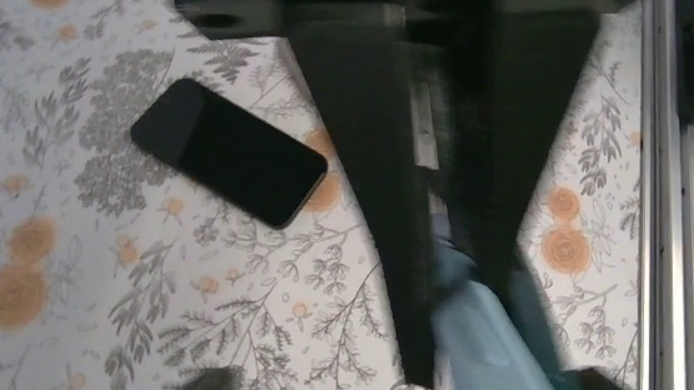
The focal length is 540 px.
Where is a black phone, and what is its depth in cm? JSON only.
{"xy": [198, 131], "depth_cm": 42.6}
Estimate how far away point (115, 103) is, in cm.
43.8
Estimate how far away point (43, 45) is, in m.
0.452
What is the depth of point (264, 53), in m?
0.474
